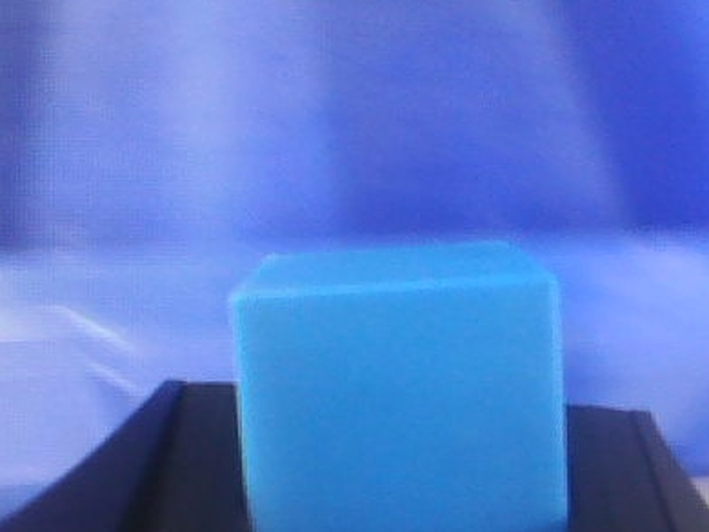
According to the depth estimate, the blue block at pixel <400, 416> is 95 millimeters from the camera.
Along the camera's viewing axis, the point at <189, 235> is 399 millimeters out.
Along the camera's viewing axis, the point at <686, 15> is 376 millimeters out.
